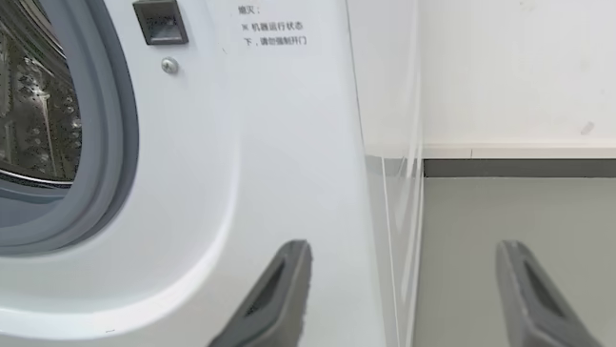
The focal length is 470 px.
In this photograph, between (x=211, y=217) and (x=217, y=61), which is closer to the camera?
(x=217, y=61)

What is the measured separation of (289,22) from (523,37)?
2.217 ft

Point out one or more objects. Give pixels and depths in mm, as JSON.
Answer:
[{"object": "washer", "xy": [245, 175], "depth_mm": 285}]

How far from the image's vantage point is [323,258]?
308 mm

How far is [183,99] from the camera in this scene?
11.46 inches

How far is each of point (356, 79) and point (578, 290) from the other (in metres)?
0.593

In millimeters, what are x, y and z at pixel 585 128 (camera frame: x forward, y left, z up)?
(813, -514, 90)

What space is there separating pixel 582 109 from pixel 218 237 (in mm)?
747

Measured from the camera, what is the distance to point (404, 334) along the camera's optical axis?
0.471 m

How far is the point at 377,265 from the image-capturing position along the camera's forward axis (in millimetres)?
309

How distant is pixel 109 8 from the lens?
272 mm

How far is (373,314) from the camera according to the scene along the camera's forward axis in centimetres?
33.1

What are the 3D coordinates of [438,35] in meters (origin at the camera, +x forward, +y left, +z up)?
(0.814, -0.225, 0.239)

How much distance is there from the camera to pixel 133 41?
28.0 cm

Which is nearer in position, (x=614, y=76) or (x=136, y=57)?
(x=136, y=57)

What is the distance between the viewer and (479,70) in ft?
2.696

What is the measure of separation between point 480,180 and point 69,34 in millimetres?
803

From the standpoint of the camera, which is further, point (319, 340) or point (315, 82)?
point (319, 340)
